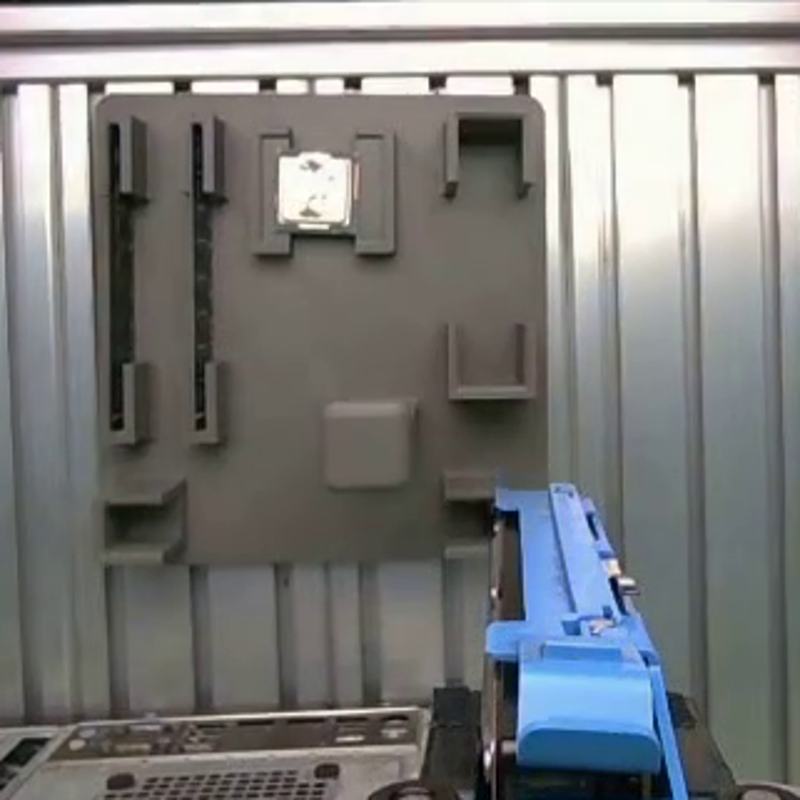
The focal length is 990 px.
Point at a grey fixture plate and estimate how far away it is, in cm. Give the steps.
Location: (320, 327)
Edge pixels: (317, 96), (324, 564)
Size in pixels = sqrt((324 - 317)^2 + (564 - 96)^2) = 468 px
Physical size: about 21.9 cm
Distance = focal length * physical size / size in pixels = 990 * 21.9 / 468 = 46.3 cm
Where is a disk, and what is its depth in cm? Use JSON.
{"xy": [574, 679], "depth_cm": 12.0}
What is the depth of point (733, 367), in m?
0.482
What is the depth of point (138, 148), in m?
0.441
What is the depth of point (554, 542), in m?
0.186
